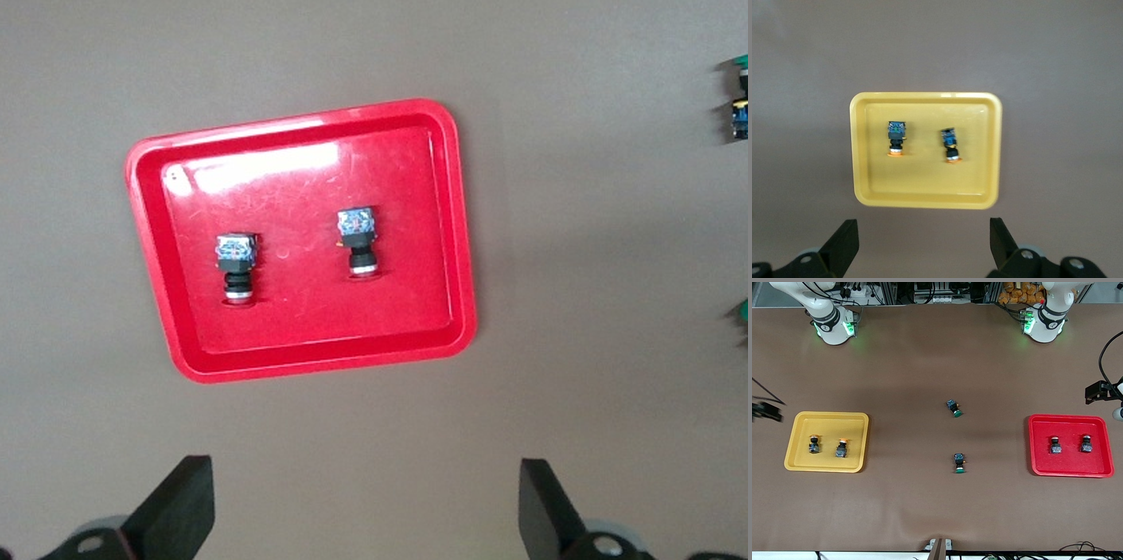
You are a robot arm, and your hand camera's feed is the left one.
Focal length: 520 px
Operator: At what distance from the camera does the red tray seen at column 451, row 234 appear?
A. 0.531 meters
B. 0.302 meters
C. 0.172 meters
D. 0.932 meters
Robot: A.
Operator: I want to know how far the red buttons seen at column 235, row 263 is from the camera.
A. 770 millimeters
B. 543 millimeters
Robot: B.
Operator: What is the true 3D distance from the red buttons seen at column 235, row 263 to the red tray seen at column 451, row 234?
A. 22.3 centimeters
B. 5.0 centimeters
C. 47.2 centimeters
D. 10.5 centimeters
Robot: A.
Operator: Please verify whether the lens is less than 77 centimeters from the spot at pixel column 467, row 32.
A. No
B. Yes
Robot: B.
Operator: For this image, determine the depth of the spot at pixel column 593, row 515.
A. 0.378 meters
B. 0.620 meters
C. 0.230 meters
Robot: B.
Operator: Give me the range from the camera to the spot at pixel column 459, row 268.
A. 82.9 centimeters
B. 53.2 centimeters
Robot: B.
